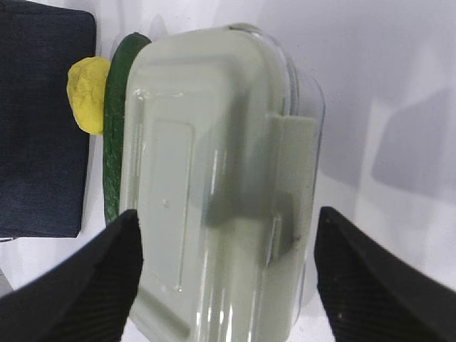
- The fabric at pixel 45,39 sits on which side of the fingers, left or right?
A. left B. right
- A.
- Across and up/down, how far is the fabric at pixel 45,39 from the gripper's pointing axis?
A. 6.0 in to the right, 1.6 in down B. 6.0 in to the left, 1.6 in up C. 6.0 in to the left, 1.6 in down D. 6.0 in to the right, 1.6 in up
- B.
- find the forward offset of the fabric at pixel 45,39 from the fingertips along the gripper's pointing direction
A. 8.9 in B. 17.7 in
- A.
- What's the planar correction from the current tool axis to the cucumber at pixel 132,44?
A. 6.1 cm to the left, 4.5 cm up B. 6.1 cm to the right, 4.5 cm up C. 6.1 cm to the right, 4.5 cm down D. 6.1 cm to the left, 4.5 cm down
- A.
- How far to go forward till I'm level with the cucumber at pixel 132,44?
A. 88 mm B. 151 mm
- B.
